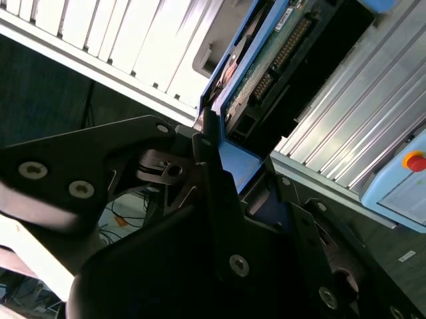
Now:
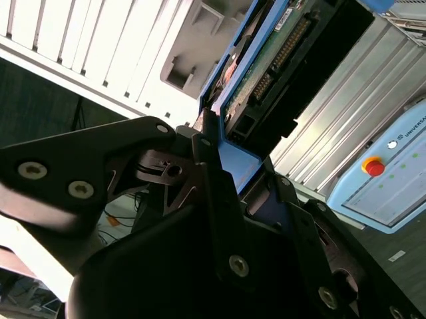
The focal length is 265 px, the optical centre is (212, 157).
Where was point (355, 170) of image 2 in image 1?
[395, 165]
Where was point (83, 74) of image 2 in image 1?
[110, 63]
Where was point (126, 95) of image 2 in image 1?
[155, 86]
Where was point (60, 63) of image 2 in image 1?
[86, 51]
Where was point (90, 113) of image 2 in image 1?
[99, 110]
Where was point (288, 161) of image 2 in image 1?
[321, 156]
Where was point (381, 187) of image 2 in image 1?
[419, 184]
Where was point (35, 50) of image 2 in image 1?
[60, 37]
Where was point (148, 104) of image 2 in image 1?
[177, 96]
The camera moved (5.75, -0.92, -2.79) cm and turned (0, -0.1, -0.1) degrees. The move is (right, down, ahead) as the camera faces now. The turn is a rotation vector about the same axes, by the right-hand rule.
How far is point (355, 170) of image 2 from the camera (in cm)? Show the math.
Match in image 1: (395, 165)
Lens distortion: small
Corrected for the turn = (395, 165) rotated by (0, 0.1, 0.1) degrees = (396, 165)
Disparity in x = 396 − 355 = 41 px
Pixels from centre = 396 − 212 = 184 px
Depth = (focal length × move right − pixels from centre × move ahead) ÷ disparity = (265 × 5.75 − 184 × (-2.79)) ÷ 41 = (1523.75 − (-513.36)) ÷ 41 = 2037.11 ÷ 41 = 49.7 cm
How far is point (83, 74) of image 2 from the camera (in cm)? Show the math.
Match in image 1: (110, 63)
Lens distortion: small
Corrected for the turn = (110, 63) rotated by (0, 0.1, 0.1) degrees = (111, 63)
Disparity in x = 111 − 83 = 28 px
Pixels from centre = 111 − 212 = -101 px
Depth = (focal length × move right − pixels from centre × move ahead) ÷ disparity = (265 × 5.75 − (-101) × (-2.79)) ÷ 28 = (1523.75 − 281.79) ÷ 28 = 1241.96 ÷ 28 = 44.4 cm
